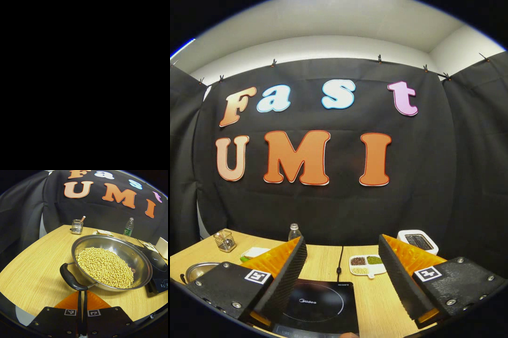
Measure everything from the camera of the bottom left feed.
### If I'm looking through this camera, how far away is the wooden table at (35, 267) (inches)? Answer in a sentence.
Relative to the camera, the wooden table at (35, 267) sits at a depth of 8.2 in.

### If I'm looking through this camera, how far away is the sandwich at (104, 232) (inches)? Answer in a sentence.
Relative to the camera, the sandwich at (104, 232) sits at a depth of 19.2 in.

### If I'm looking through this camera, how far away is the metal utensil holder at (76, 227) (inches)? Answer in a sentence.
Relative to the camera, the metal utensil holder at (76, 227) sits at a depth of 18.6 in.

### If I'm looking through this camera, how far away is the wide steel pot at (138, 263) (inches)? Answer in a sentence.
Relative to the camera, the wide steel pot at (138, 263) sits at a depth of 9.5 in.

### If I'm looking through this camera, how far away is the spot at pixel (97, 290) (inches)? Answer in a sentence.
Relative to the camera, the spot at pixel (97, 290) sits at a depth of 6.9 in.

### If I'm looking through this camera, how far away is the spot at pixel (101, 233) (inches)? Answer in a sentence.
Relative to the camera, the spot at pixel (101, 233) sits at a depth of 18.6 in.

